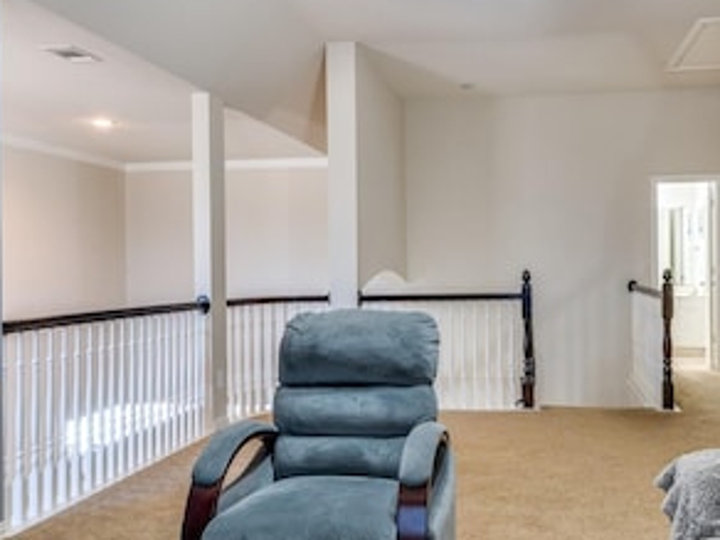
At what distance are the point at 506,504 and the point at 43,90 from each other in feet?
14.1

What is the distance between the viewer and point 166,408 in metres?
4.49

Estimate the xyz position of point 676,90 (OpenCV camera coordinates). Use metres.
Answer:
(3.25, -1.83, 6.59)

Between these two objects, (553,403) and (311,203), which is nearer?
(553,403)

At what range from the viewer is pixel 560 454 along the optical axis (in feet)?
13.6

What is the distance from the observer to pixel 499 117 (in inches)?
276

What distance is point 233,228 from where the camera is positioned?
28.3 feet

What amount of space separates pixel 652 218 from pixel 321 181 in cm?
385

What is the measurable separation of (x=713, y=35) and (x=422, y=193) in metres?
3.17

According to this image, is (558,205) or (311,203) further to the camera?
(311,203)

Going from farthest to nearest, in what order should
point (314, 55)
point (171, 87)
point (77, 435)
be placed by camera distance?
point (314, 55) > point (171, 87) > point (77, 435)

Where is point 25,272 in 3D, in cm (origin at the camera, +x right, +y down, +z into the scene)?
(-340, 4, 759)

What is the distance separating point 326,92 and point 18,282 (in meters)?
3.94

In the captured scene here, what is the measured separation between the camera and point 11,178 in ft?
24.2

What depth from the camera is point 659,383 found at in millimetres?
5304

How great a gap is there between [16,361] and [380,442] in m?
2.01

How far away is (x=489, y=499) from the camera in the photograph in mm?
3401

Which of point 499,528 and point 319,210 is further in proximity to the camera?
point 319,210

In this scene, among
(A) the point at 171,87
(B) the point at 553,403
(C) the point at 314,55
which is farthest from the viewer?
(B) the point at 553,403

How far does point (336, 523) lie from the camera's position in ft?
6.45

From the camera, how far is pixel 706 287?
25.7ft

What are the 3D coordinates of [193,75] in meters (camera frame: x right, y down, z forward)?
(-0.98, -1.18, 4.35)

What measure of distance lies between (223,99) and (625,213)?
412 centimetres
